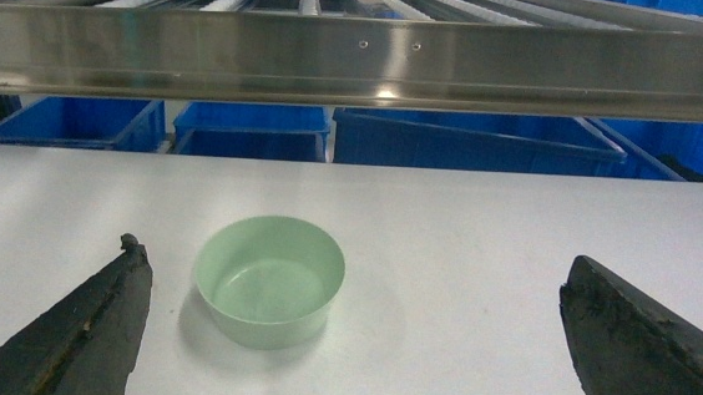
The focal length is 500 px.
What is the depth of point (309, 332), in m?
0.377
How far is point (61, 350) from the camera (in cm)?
7.0
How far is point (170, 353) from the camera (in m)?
0.369
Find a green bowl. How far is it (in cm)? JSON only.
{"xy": [269, 272], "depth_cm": 44.7}
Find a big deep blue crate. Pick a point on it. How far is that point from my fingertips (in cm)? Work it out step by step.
Where the fingertips would meet: at (360, 263), depth ≈ 10.1 cm
Big deep blue crate: at (374, 136), depth ≈ 86.4 cm
Ahead = object depth - fingertip depth = 86.4 - 10.1 = 76.3 cm
Right of the fingertips ≈ 9.1 cm
Down from the fingertips ≈ -4.9 cm
Straight-line distance = √(ahead² + right² + down²) = √(76.3² + 9.1² + (-4.9)²) = 77.0 cm
